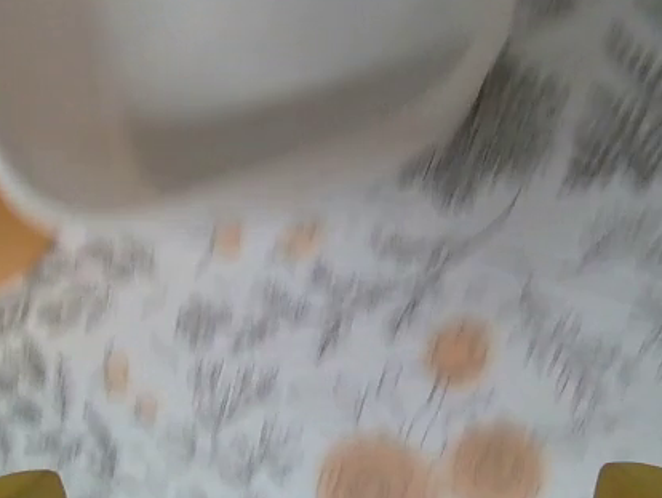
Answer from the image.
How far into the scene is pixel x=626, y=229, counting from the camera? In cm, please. 20
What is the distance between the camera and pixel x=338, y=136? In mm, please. 224
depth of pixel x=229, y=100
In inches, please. 9
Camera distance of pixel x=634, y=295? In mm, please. 195
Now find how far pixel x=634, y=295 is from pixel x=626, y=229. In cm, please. 2
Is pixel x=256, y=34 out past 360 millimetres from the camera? no
